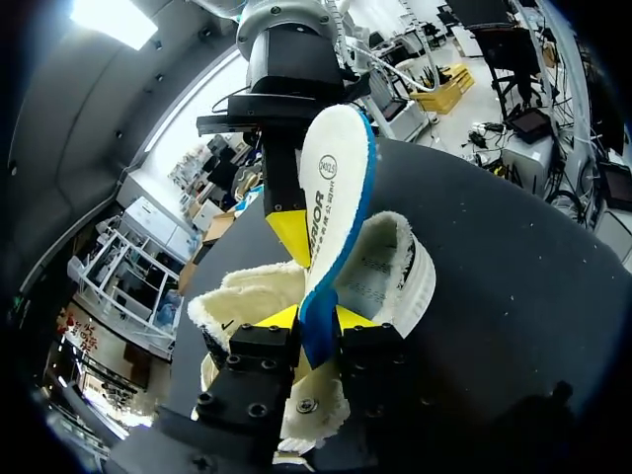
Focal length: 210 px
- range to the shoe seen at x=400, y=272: 12 cm.
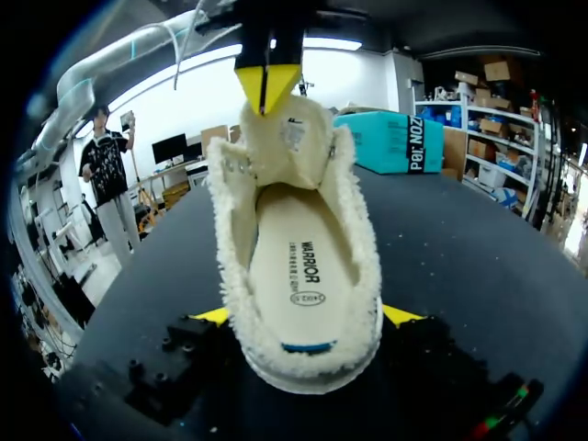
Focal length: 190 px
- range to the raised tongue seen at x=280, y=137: 12 cm.
